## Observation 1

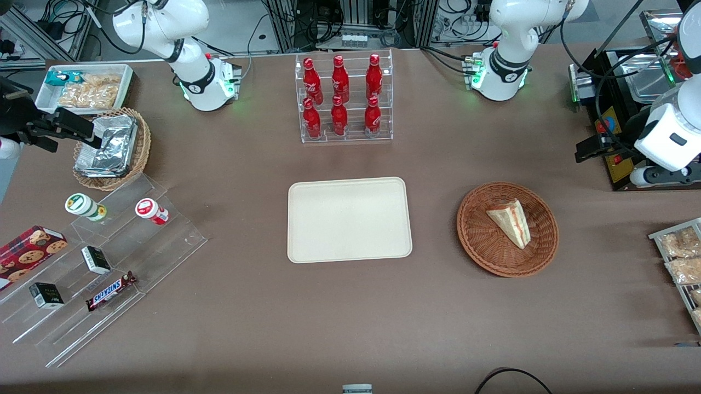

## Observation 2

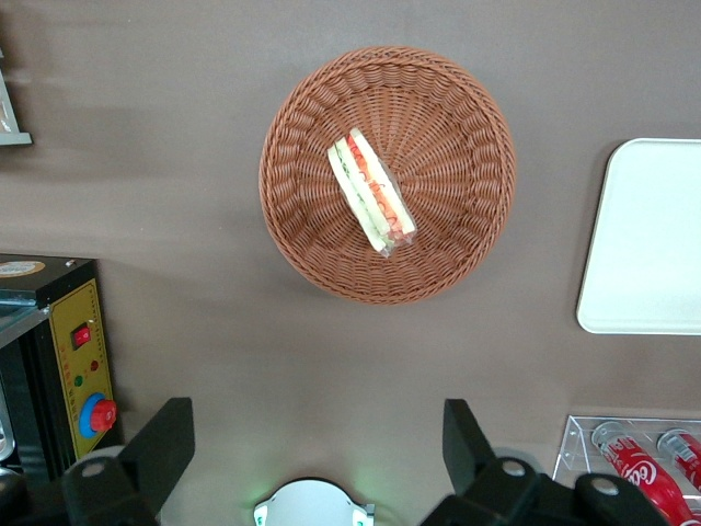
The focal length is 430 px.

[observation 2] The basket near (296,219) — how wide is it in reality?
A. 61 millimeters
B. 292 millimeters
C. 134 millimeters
B.

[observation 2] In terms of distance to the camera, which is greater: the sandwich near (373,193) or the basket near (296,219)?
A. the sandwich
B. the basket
B.

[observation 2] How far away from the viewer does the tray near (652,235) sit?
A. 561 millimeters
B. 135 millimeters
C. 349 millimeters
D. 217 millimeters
A.

